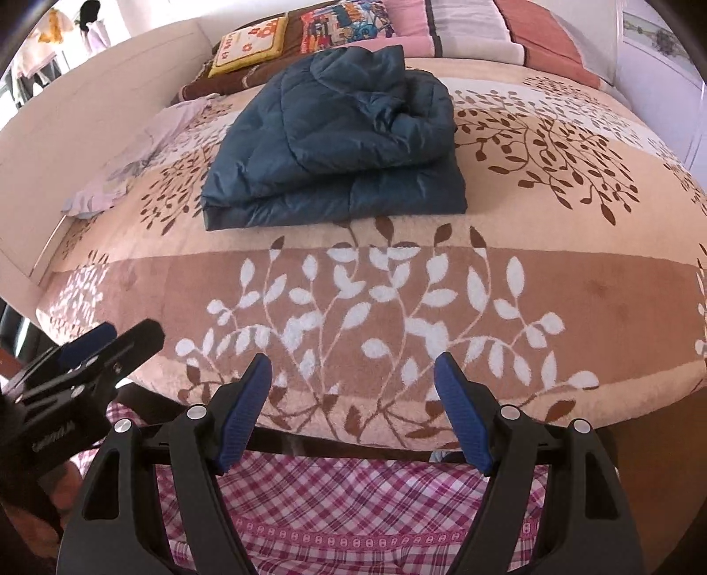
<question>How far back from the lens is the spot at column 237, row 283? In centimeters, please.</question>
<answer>About 26.9 centimeters</answer>
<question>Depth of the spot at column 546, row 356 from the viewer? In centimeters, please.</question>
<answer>About 17.5 centimeters</answer>
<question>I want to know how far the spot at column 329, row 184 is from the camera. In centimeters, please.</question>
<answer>About 25.2 centimeters</answer>
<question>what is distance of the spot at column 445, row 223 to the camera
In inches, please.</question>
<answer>About 9.9 inches</answer>
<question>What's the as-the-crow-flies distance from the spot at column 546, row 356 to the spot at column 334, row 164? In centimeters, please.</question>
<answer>About 23.7 centimeters</answer>
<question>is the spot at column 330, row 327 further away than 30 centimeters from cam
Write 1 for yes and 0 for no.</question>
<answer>0</answer>
